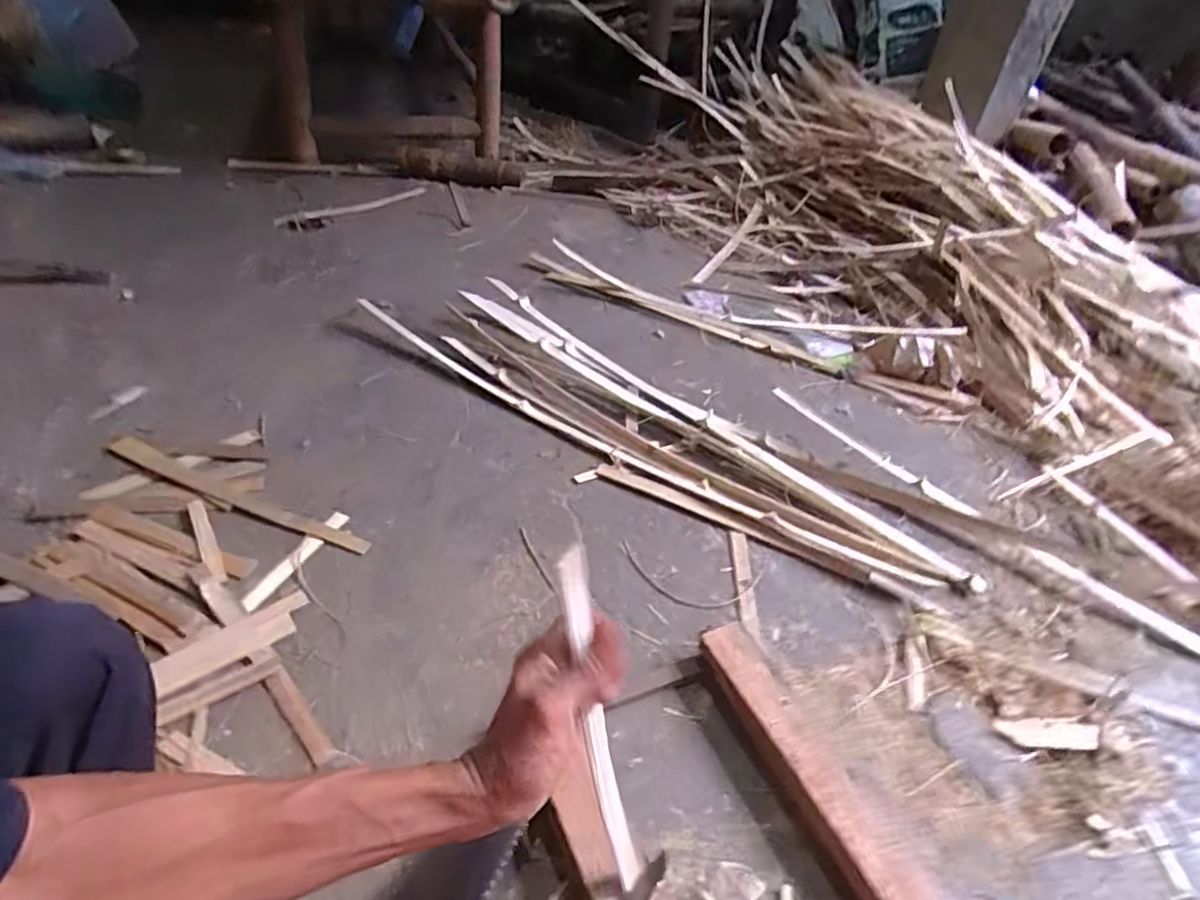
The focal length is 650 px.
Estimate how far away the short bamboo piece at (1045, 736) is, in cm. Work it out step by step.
Opposite edges: (993, 728), (1100, 733)
Physical size: about 11.9 cm
Apparent size = sqrt((1100 - 993)^2 + (733 - 728)^2) = 107 px
Distance = focal length * physical size / apparent size = 650 * 11.9 / 107 = 72.3 cm
